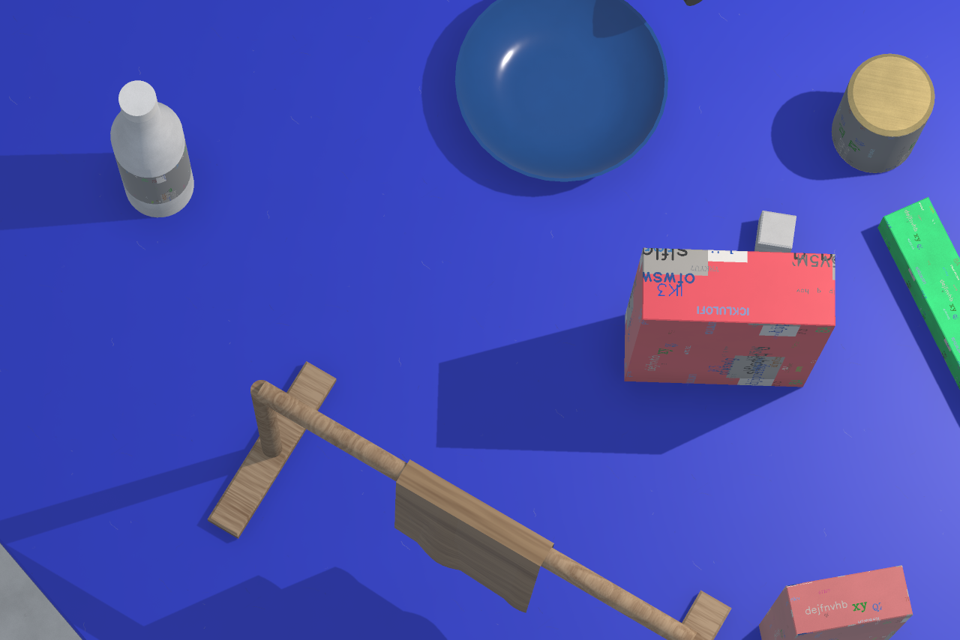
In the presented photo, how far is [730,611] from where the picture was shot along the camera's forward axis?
102.40 inches

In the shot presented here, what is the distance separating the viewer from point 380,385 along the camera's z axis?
2.654m

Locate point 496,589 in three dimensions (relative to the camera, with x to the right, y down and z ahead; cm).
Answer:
(1.3, 22.1, 253.5)

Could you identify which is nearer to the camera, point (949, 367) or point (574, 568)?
point (574, 568)

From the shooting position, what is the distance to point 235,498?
2.613 m

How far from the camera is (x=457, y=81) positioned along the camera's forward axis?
8.817 ft

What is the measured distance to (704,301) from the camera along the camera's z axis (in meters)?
2.464

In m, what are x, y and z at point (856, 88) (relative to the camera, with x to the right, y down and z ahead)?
(0.317, -0.196, 2.617)

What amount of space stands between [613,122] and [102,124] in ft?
1.465

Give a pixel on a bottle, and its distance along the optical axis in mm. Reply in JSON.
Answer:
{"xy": [151, 152], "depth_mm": 2537}

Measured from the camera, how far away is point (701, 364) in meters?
2.595

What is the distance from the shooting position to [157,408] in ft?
8.675

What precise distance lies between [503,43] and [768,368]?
14.97 inches

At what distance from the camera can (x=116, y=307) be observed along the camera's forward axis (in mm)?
2666

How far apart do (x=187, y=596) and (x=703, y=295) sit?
51.1cm

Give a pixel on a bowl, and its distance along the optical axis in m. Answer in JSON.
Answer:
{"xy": [561, 85], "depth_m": 2.723}

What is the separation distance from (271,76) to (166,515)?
402 mm

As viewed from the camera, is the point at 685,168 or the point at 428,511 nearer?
the point at 428,511

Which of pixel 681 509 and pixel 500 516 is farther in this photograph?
pixel 681 509
